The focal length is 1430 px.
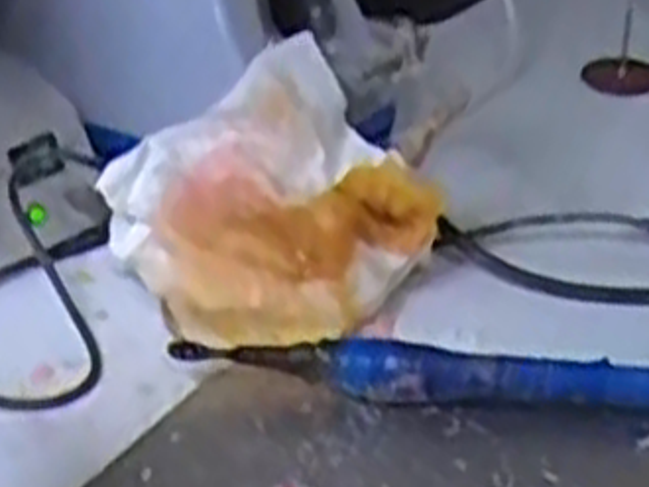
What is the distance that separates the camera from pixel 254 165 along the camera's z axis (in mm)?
509

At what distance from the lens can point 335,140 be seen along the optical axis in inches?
20.63

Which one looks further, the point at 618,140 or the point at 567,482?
the point at 618,140

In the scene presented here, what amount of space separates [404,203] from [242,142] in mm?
63

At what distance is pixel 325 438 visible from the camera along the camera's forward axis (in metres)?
0.436

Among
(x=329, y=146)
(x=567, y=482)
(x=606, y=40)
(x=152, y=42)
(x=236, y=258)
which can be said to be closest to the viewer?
(x=567, y=482)

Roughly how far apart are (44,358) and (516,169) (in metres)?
0.217

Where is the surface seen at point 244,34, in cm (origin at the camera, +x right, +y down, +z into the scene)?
(-3.1, -8.0, 55.1)

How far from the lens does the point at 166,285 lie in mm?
480

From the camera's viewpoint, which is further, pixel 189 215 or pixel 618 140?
pixel 618 140

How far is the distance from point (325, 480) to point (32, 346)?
0.126 metres

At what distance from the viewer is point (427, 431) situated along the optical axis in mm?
438

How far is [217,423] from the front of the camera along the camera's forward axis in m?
0.446

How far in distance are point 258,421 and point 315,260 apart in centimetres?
6.0

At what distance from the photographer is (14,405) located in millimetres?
458

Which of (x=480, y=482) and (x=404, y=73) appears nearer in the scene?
(x=480, y=482)

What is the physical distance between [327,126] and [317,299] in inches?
3.10

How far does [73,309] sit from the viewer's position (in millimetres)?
496

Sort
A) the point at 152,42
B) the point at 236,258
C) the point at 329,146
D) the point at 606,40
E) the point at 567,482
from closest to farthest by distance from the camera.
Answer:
the point at 567,482, the point at 236,258, the point at 329,146, the point at 152,42, the point at 606,40

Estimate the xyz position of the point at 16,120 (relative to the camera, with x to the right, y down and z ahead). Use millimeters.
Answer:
(-114, -45, 527)

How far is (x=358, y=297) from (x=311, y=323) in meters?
0.020

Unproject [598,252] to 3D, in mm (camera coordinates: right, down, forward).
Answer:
(99, 3, 521)

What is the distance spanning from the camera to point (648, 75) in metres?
0.670
